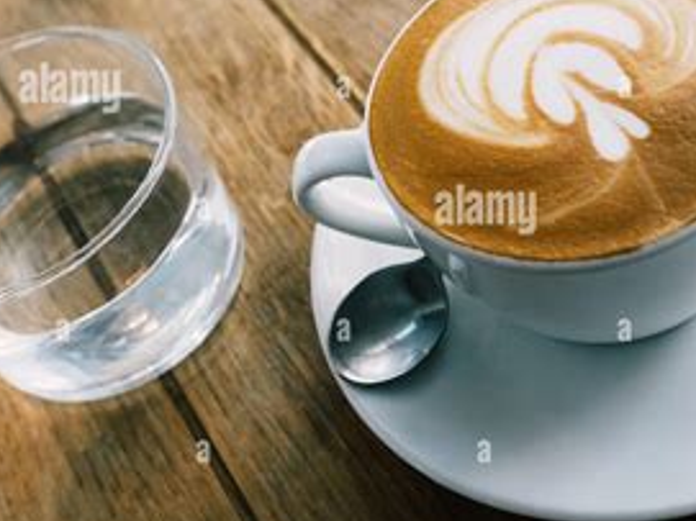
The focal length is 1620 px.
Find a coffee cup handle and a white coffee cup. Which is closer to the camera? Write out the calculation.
Coffee cup handle: pixel (337, 196), depth: about 40.0 cm
White coffee cup: pixel (561, 286), depth: about 36.0 cm
Comparison: 36.0 < 40.0
Closer: white coffee cup
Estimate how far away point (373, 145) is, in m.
0.39
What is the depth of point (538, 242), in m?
0.36
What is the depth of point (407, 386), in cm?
39.3
